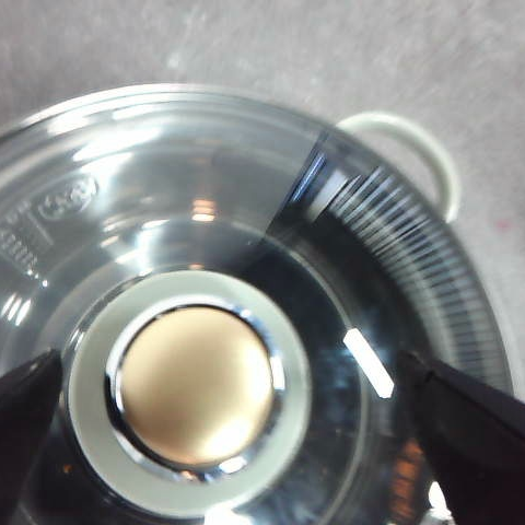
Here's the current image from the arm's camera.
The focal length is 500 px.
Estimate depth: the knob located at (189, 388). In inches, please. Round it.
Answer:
5
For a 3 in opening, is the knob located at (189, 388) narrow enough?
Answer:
yes
